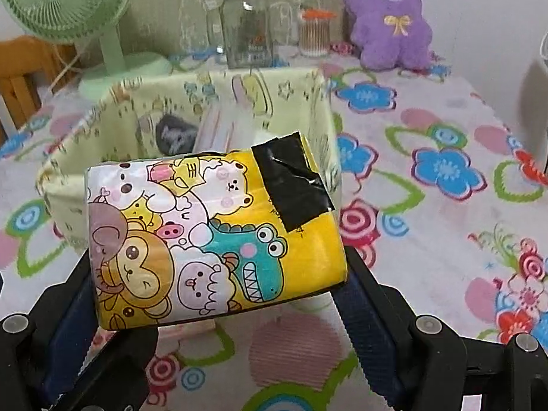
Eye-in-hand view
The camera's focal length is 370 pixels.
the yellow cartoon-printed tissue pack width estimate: 4.8 cm
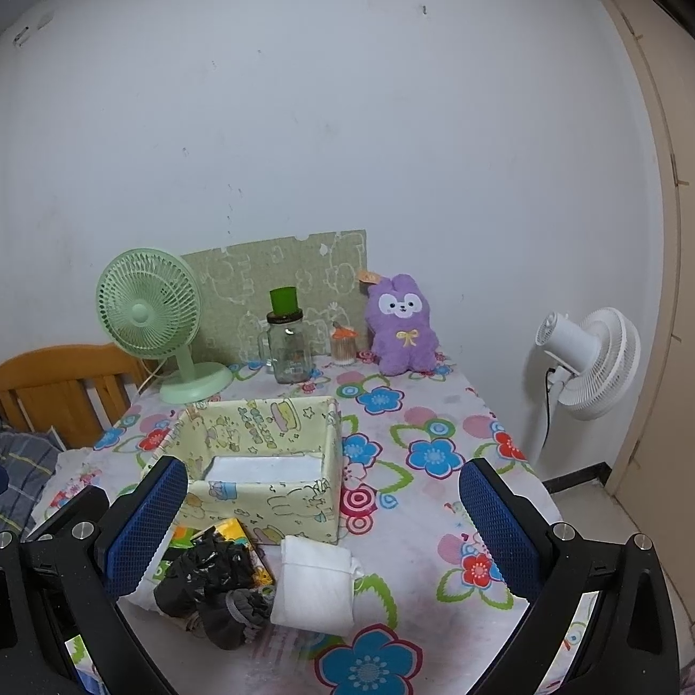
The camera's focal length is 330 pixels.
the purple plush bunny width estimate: 11.8 cm
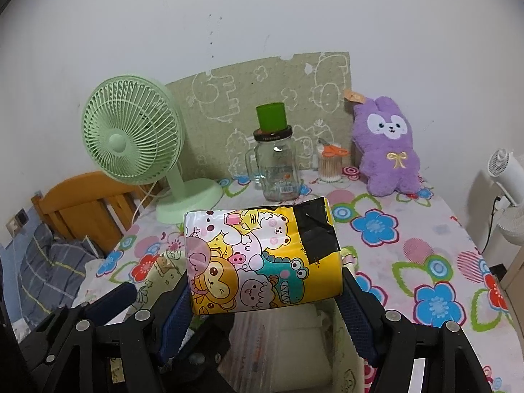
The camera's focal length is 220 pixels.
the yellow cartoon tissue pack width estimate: 4.8 cm
